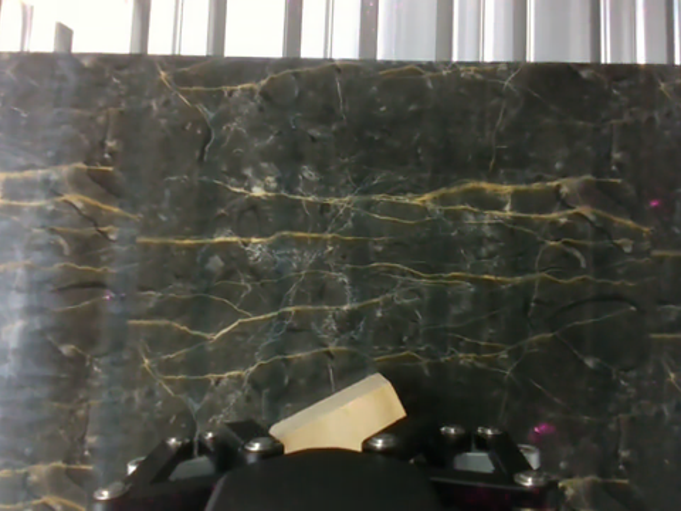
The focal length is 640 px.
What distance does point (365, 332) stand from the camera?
0.313 m

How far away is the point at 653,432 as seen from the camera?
31.1cm

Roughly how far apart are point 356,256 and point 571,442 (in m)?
0.136

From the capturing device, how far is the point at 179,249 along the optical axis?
0.315 m

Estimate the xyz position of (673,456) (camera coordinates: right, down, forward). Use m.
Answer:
(0.159, 0.096, 0.310)

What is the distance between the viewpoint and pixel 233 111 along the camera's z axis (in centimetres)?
32.2

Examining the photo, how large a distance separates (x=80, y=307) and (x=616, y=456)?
0.268 metres

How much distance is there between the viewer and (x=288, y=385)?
0.310 metres

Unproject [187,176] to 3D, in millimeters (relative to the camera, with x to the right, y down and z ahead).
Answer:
(-76, -39, 318)

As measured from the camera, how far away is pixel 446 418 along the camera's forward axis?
31.0 cm

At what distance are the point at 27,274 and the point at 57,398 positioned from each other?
6.2 cm

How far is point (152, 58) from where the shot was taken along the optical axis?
12.76 inches

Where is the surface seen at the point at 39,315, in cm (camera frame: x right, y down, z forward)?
(-14.6, 2.9, 31.1)

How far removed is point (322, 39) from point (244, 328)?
152 millimetres

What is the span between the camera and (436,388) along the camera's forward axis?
1.021 ft

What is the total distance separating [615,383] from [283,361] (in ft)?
0.527

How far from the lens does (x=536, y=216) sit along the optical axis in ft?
1.047

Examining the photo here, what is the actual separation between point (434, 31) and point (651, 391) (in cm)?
20.7
